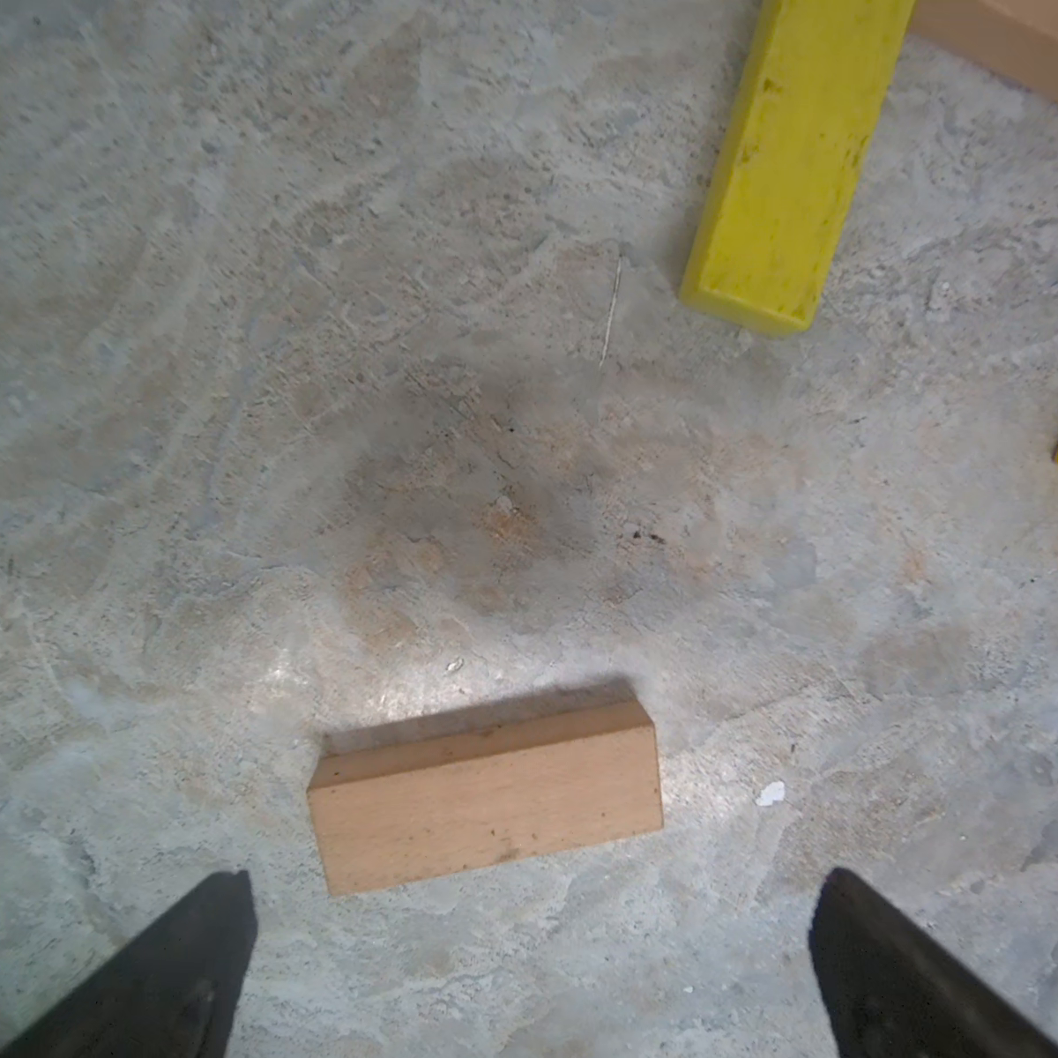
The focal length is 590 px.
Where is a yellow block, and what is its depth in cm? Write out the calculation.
Pixel: (822, 56)
Endpoints: (727, 131), (859, 173)
Span in the image = sqrt((859 - 727)^2 + (173 - 131)^2) = 139 px
Real span ≈ 3.0 cm
Depth = focal length * real span / span in the image = 590 * 3.0 / 139 = 12.7 cm
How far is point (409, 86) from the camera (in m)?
0.126
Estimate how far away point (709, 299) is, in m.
0.135
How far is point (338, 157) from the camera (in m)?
0.127
